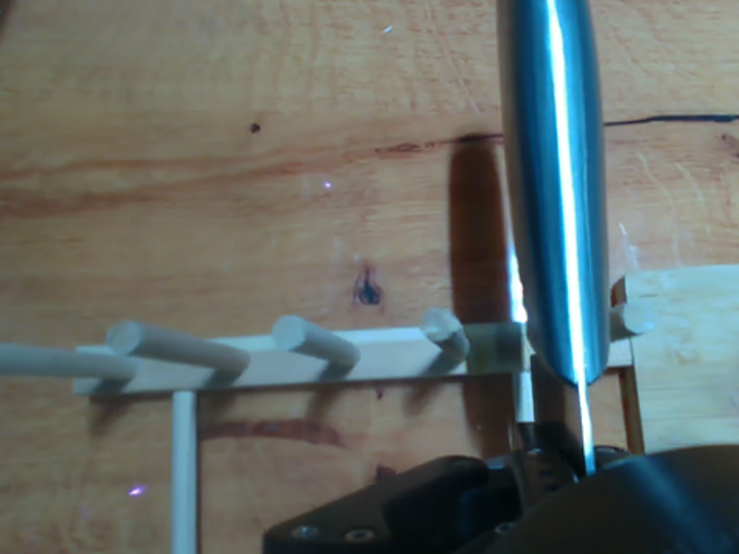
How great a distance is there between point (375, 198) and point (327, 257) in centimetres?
3.2

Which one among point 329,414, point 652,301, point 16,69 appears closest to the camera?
point 652,301

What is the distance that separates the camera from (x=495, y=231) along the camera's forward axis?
28.8cm

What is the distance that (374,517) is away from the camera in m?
0.112

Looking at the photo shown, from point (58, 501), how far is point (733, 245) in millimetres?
288

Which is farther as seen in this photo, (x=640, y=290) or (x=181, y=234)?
(x=181, y=234)

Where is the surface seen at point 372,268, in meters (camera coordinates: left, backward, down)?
(-0.001, -0.291, -0.004)

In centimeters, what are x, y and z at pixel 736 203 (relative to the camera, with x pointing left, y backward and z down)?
(-14.9, -27.7, -3.0)

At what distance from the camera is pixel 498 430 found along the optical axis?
0.273 m

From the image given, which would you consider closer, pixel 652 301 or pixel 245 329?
pixel 652 301

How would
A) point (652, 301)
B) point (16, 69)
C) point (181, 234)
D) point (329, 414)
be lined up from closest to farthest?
point (652, 301) → point (329, 414) → point (181, 234) → point (16, 69)

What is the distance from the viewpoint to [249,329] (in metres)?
0.293

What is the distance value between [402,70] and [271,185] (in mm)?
75

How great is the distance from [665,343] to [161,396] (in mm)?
199

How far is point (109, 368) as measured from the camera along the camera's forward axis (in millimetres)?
253

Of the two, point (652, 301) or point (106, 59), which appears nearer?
point (652, 301)

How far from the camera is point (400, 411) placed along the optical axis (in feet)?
0.916

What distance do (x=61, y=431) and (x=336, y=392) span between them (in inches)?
4.41

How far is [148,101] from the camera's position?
318mm

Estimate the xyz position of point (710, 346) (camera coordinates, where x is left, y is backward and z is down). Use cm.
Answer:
(-12.6, -25.1, 2.6)

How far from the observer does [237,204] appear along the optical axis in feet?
0.997

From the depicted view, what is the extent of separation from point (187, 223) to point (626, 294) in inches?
7.16

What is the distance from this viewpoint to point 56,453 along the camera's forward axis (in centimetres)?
29.3
